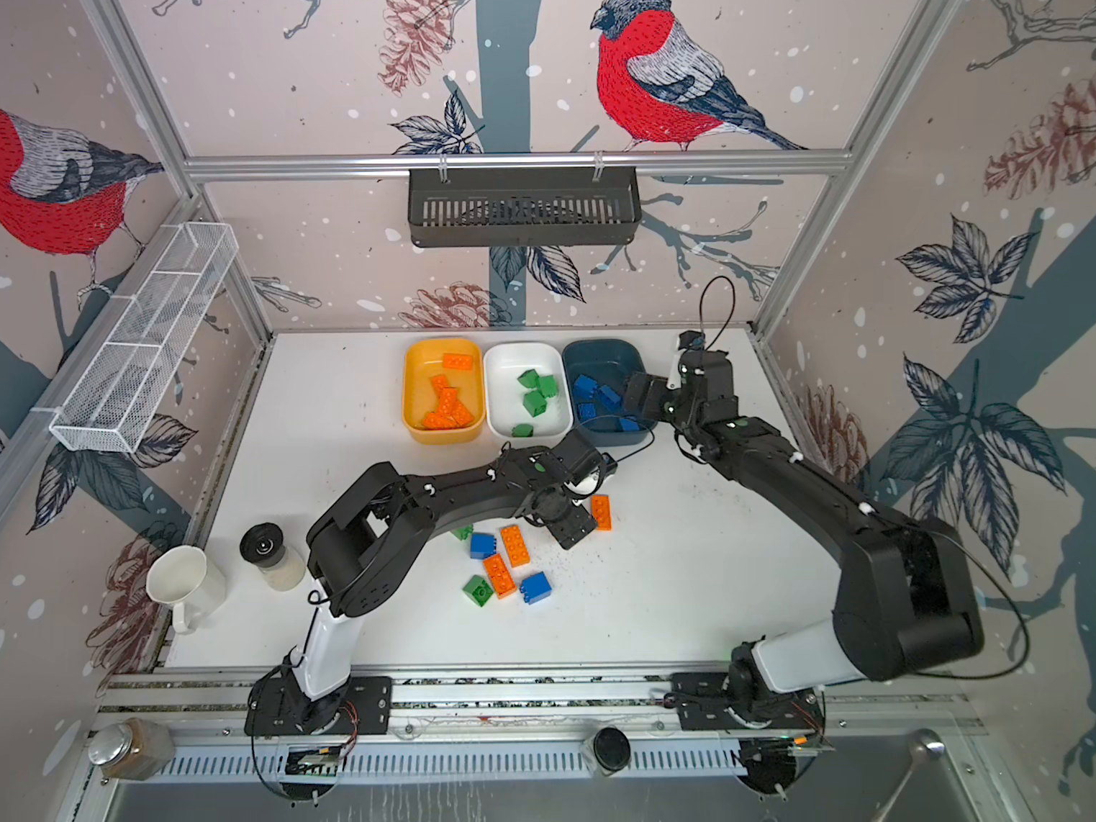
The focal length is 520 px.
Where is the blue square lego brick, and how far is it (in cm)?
(583, 384), 109.3 cm
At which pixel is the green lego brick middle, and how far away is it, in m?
(548, 384), 1.096 m
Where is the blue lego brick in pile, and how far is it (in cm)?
(479, 541), 89.5 cm
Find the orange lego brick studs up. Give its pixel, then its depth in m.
(514, 543), 0.885 m
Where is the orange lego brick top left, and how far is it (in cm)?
(440, 418), 106.3 cm
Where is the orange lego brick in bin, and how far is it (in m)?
(451, 360), 1.155 m
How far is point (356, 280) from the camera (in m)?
1.181
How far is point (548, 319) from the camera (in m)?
1.257
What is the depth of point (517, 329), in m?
1.263
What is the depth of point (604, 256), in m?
1.144
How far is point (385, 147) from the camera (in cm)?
95.1
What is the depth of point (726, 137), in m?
0.937
